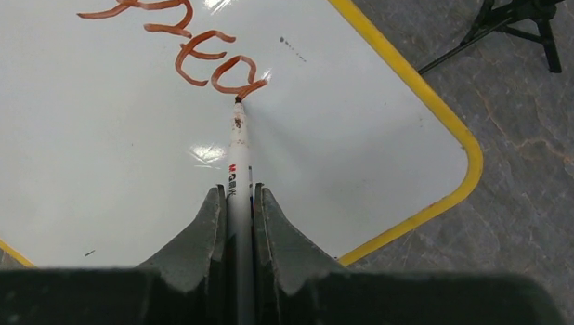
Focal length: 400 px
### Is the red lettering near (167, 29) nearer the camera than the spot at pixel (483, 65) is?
Yes

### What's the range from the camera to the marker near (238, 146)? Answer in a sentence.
The range from the camera to the marker near (238, 146) is 15.8 centimeters.

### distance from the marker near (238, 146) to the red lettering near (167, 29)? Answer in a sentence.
The vector from the marker near (238, 146) to the red lettering near (167, 29) has a length of 6.5 centimeters.

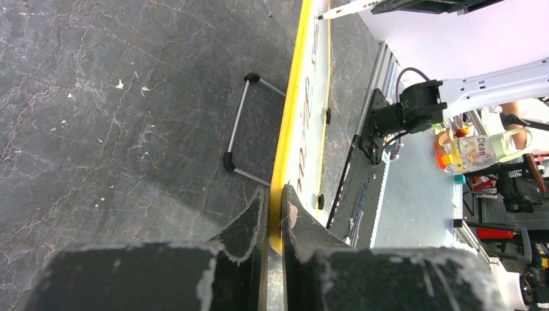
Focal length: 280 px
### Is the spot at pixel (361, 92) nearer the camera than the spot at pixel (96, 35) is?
No

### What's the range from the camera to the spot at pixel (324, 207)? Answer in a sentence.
The range from the camera to the spot at pixel (324, 207) is 46.4 centimeters.

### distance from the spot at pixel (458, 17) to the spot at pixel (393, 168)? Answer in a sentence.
The vector from the spot at pixel (458, 17) to the spot at pixel (393, 168) has a length of 41.1 centimeters.

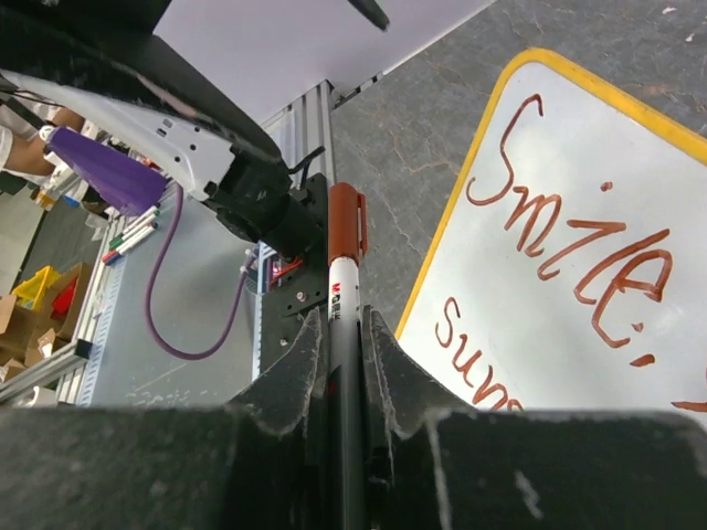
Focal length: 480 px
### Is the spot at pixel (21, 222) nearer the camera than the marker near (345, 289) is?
No

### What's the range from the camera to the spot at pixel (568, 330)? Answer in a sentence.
The range from the camera to the spot at pixel (568, 330) is 21.1 centimeters.

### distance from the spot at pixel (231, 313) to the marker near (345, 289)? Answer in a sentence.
The vector from the spot at pixel (231, 313) to the marker near (345, 289) has a length of 47.7 centimeters.

